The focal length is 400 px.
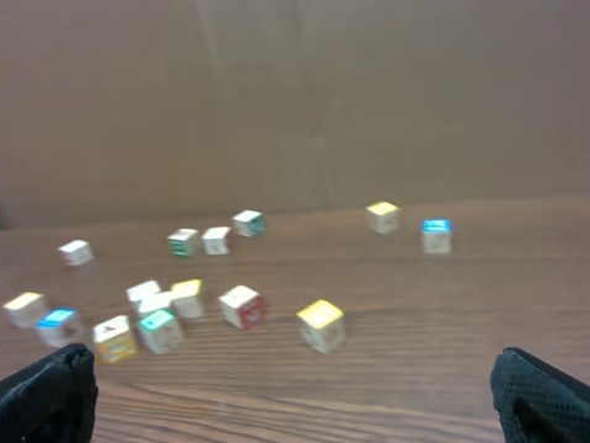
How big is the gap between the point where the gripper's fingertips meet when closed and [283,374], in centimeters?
26.8

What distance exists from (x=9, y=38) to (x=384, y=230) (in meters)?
0.728

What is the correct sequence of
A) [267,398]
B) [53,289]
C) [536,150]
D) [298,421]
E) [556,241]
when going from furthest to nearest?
[53,289] > [536,150] > [556,241] > [267,398] > [298,421]

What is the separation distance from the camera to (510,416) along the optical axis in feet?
0.287

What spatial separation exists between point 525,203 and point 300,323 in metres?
0.372

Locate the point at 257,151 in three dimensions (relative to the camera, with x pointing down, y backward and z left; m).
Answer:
(-0.112, -0.645, 0.060)

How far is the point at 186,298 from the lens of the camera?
0.435 meters

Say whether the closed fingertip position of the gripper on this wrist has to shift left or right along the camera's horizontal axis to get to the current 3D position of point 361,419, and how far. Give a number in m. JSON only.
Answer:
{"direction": "right", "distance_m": 0.047}

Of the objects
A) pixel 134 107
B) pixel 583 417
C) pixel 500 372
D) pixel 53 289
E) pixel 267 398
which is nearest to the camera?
pixel 583 417

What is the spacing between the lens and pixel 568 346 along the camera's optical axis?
0.309 meters

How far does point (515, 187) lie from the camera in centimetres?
55.3

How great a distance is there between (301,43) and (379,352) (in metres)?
0.419

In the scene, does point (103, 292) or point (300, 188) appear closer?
point (103, 292)

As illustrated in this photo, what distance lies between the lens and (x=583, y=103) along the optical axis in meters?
0.484

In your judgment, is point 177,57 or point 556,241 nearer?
point 556,241

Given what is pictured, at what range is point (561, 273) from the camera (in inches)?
15.40

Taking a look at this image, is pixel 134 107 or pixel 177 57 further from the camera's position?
pixel 134 107

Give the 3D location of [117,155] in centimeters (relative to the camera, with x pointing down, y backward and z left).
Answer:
(-12.2, -74.4, 32.9)

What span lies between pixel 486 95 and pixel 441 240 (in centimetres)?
20.7

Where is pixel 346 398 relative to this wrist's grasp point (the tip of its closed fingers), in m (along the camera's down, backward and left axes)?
(0.103, -0.214, -0.038)

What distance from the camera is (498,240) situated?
18.41 inches

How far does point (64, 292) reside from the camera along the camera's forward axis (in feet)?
1.864

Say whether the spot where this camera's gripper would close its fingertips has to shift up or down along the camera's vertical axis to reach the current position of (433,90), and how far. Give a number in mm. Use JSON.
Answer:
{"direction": "up", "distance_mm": 210}

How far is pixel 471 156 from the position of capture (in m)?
0.552

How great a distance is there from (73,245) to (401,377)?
21.70 inches

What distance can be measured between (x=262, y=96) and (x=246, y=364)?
39.7cm

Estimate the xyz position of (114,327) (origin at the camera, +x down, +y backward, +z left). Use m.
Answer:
(0.109, -0.409, 0.183)
